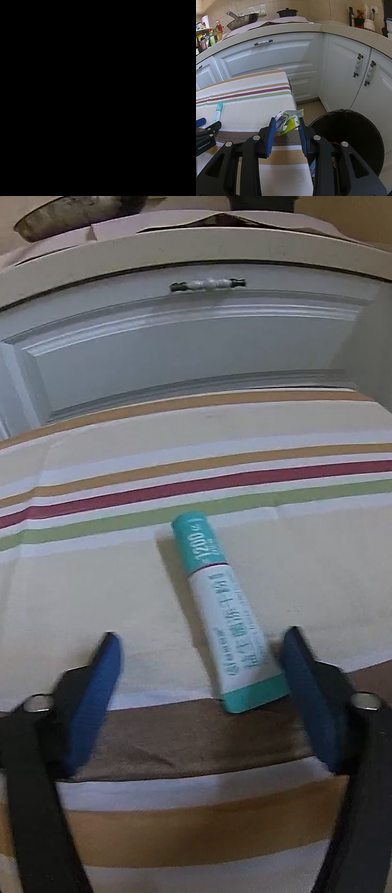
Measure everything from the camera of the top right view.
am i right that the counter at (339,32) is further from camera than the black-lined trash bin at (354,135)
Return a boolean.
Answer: True
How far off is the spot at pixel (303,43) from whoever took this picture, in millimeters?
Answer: 557 millimeters.
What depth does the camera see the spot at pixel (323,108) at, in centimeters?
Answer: 91.1 centimeters.
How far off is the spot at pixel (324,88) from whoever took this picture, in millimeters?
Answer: 765 millimeters.
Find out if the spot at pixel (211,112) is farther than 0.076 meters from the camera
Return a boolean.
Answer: True
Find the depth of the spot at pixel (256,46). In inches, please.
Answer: 19.5 inches.
